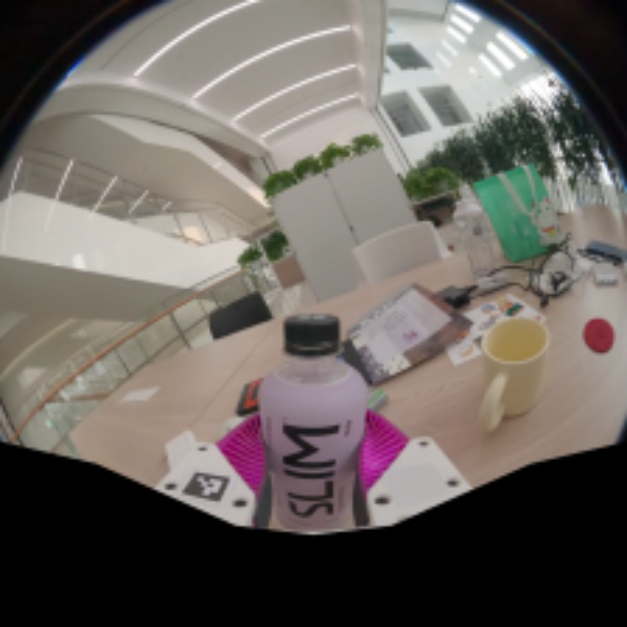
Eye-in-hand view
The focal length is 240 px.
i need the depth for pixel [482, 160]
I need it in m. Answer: Approximately 2.59 meters.
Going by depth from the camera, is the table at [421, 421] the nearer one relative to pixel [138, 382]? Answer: Yes.
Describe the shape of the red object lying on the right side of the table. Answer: It is roughly round and flat, like a disc.
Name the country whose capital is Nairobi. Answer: Nairobi is the capital of Kenya.
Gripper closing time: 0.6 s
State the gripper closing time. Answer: 0.6 s
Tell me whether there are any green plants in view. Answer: Yes, there are.
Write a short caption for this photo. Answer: Gripper holding a bottle above a cluttered table
